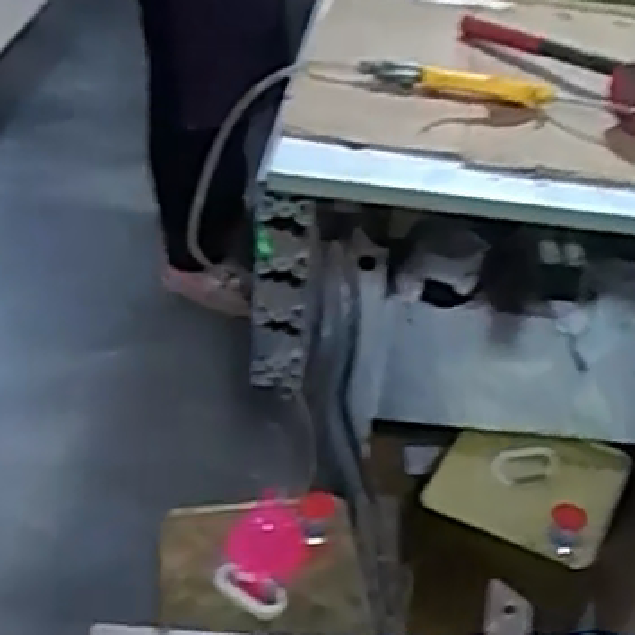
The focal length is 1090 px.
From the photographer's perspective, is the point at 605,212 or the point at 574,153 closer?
the point at 605,212

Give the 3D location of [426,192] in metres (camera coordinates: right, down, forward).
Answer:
(0.101, -0.116, 1.001)

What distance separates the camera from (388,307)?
1454 millimetres

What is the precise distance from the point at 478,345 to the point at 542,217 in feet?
1.701

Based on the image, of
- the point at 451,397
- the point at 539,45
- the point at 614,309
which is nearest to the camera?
the point at 539,45

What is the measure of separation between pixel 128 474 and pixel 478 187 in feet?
3.600

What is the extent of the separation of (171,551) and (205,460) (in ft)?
1.520

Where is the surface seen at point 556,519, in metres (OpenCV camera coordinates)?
(0.319, 0.268, 1.435)

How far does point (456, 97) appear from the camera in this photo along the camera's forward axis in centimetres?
111.5

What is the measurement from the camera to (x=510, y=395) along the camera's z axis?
5.064 feet

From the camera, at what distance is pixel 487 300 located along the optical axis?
1433 mm

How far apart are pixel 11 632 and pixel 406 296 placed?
782 millimetres

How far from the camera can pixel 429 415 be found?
158.9cm

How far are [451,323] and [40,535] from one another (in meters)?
0.783

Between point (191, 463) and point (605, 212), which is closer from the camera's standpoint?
point (605, 212)

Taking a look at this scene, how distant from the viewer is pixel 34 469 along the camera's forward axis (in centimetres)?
201.2

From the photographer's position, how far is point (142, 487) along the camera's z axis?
6.030 feet

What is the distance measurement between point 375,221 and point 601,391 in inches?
15.70

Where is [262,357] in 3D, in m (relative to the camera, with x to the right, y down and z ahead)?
(-0.056, 0.042, 1.162)

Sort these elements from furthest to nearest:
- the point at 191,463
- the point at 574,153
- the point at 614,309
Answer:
the point at 191,463, the point at 614,309, the point at 574,153

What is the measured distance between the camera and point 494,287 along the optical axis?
55.63 inches

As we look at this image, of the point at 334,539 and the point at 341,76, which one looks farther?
the point at 334,539

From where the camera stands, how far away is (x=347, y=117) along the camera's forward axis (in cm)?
111.5
